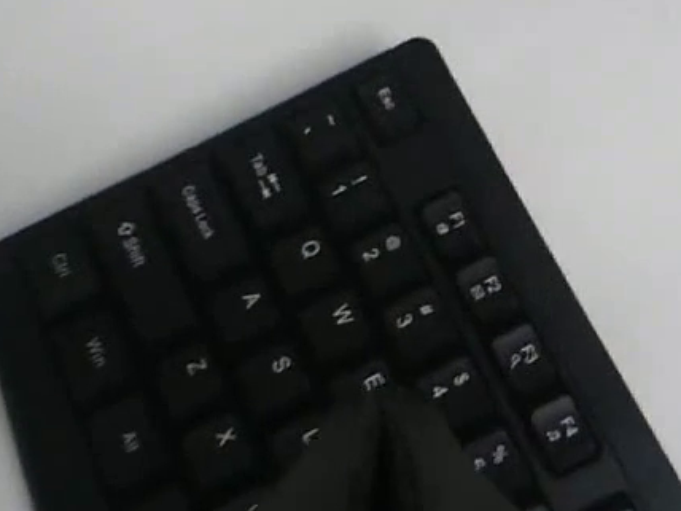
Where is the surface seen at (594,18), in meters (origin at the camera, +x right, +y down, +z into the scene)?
(0.074, -0.069, 0.229)

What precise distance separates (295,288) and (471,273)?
0.045 meters

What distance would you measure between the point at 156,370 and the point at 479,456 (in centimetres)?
8.3

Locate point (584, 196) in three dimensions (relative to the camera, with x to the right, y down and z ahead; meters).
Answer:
(0.068, -0.016, 0.216)

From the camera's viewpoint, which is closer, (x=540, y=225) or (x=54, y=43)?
(x=540, y=225)

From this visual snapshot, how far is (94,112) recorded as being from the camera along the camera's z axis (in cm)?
23.3

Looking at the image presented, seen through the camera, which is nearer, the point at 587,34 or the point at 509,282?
the point at 509,282

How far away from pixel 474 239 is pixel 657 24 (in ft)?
0.296

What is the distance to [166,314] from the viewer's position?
202mm

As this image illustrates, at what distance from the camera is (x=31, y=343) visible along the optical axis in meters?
0.207

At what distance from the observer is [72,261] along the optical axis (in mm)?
209

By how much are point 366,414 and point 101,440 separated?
114mm

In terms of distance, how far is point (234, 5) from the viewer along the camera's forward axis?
23.9 cm

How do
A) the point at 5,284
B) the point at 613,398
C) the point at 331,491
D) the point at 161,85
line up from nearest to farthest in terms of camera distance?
the point at 331,491 → the point at 613,398 → the point at 5,284 → the point at 161,85

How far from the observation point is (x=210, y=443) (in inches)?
7.58

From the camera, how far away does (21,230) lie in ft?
0.713

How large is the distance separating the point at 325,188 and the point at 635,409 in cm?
9.5

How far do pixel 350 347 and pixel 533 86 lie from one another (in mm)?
94

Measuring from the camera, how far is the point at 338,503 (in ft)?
0.267

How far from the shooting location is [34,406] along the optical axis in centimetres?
20.3

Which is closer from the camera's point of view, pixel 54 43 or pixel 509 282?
pixel 509 282

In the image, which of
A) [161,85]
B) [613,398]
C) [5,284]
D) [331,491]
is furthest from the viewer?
[161,85]

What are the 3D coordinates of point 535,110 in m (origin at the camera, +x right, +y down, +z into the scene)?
(0.056, -0.041, 0.223)
